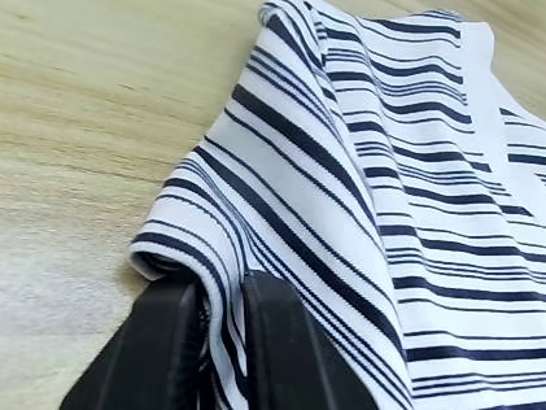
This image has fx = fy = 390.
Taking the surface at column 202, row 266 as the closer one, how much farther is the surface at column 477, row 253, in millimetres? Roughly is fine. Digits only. 72
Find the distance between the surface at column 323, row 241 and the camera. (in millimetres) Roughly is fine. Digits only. 109
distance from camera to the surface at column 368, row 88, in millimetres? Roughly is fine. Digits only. 167
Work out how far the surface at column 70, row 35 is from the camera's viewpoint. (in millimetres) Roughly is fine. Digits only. 121
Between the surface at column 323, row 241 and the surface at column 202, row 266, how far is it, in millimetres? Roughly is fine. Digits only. 37
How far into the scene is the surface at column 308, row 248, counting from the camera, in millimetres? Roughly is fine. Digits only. 109
